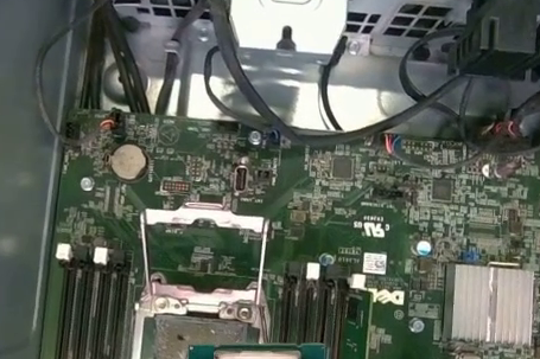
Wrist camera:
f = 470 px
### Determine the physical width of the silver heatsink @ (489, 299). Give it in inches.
1.8 in

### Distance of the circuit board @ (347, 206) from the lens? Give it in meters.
0.270 m

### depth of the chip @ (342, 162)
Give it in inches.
10.7 in

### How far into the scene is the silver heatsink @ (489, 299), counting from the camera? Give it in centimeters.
25.5 cm

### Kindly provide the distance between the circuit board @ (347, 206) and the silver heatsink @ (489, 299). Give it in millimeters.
91 mm

